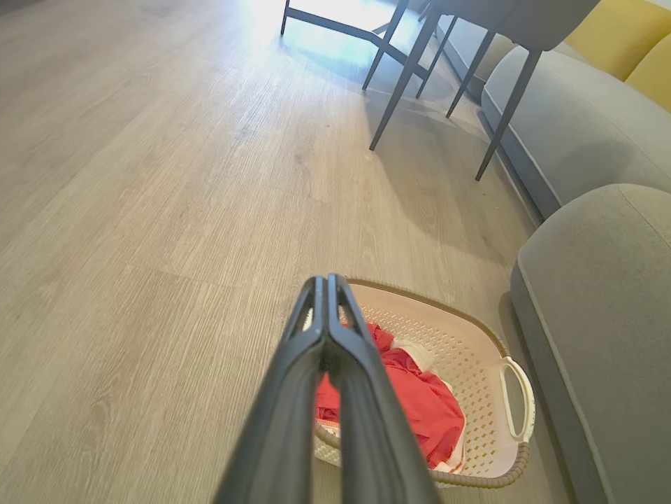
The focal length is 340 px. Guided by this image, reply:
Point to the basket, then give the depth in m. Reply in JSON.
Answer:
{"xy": [477, 350], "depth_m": 0.525}

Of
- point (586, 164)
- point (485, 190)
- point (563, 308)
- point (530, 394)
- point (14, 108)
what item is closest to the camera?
point (530, 394)

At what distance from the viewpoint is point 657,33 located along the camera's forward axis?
59.97 inches

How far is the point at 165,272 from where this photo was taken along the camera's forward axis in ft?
1.96

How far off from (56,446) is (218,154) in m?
0.67

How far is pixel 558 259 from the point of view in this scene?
2.017ft

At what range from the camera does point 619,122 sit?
2.984ft

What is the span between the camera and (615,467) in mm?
438

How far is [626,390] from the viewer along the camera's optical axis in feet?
1.48

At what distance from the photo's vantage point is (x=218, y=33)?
1.36 meters

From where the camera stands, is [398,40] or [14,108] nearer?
[14,108]

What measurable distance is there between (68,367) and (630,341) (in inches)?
30.49

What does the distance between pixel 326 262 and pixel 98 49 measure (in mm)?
1036

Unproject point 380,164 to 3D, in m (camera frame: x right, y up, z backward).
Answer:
(0.139, 0.275, -1.052)

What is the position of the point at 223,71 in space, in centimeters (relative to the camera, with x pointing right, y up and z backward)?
(-39.2, 62.9, -115.6)

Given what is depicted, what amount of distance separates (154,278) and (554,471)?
74.7 centimetres

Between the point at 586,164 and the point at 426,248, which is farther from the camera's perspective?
the point at 586,164

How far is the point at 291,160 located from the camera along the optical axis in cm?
92.9
